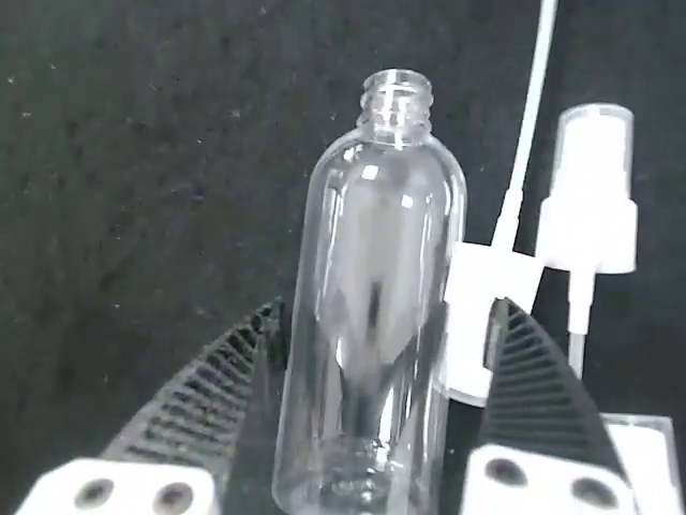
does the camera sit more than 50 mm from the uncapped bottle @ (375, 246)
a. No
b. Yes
b
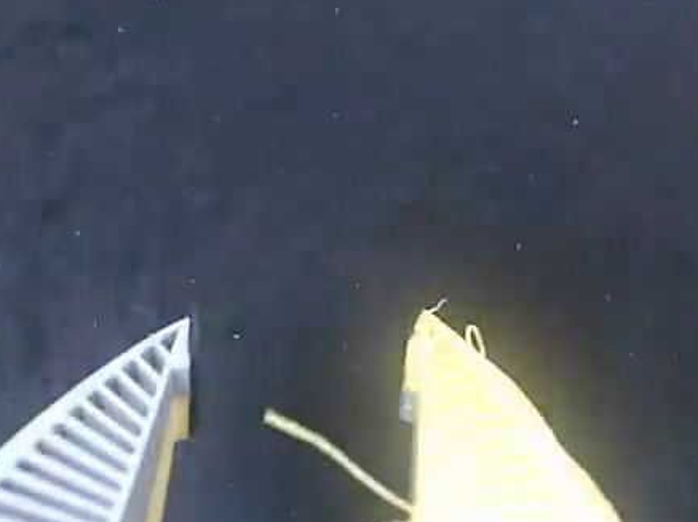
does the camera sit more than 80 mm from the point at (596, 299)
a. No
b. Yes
b
